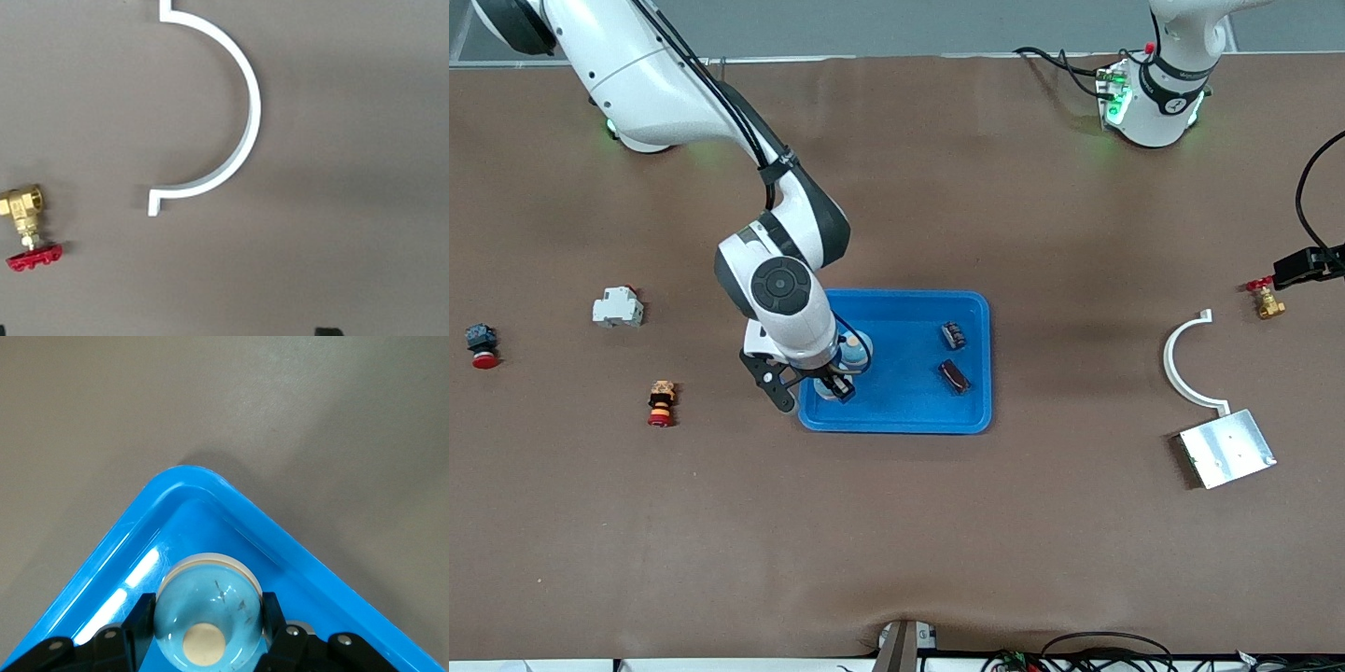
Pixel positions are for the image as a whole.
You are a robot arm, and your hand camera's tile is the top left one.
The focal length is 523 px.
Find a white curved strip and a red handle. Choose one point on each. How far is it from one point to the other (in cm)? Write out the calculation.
White curved strip: at (254, 113), depth ≈ 44.5 cm
Red handle: at (35, 258), depth ≈ 47.7 cm
Offset in the image plane ≈ 23.6 cm
Depth offset = 47.7 - 44.5 = 3.2 cm
Distance = √(offset in the image plane² + depth offset²) = √(23.6² + 3.2²) = 23.8 cm
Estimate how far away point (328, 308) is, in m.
0.524
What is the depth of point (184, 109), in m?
0.471
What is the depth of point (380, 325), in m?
0.528
